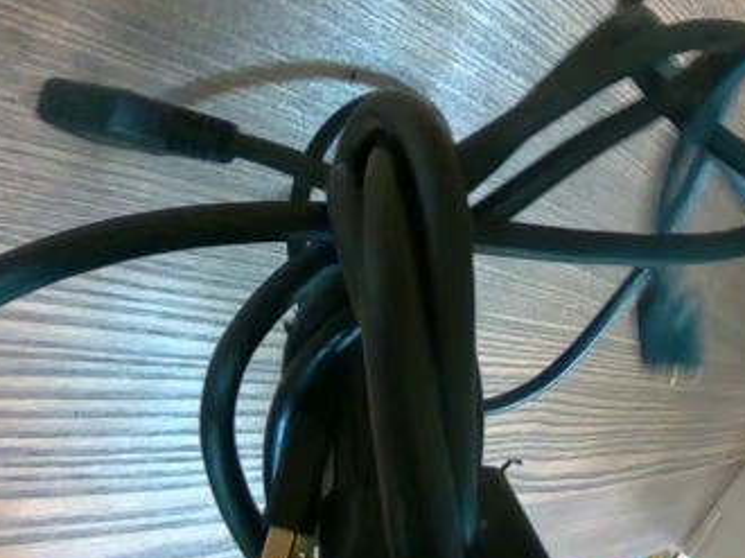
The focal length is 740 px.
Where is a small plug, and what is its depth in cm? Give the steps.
Location: (102, 114)
Endpoints: (38, 101), (232, 142)
Size in pixels = sqrt((232 - 38)^2 + (142 - 101)^2) = 198 px
Physical size ≈ 5.2 cm
Distance from the camera = focal length * physical size / size in pixels = 740 * 5.2 / 198 = 19.4 cm
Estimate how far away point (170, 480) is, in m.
0.28
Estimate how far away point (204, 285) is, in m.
0.24
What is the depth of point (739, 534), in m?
0.89
